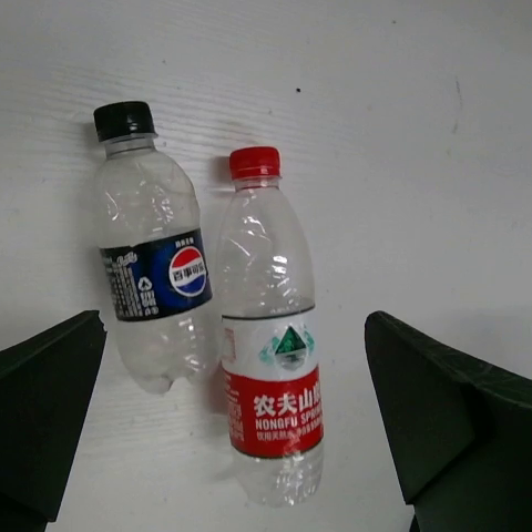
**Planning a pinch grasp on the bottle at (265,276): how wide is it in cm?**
Around 5.3 cm.

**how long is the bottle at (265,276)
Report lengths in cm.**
Around 22.3 cm.

